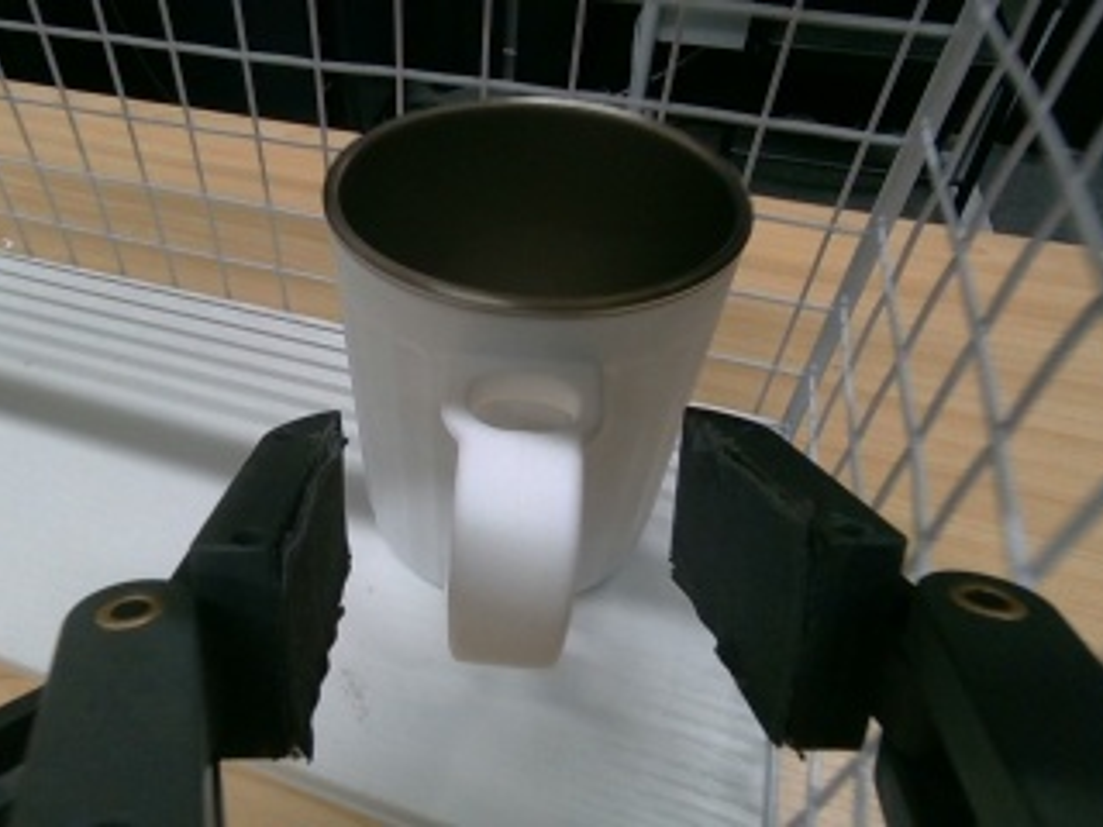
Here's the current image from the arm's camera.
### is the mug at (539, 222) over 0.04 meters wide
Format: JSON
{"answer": true}

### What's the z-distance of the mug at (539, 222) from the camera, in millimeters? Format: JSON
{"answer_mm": 201}

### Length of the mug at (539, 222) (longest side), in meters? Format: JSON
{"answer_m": 0.122}

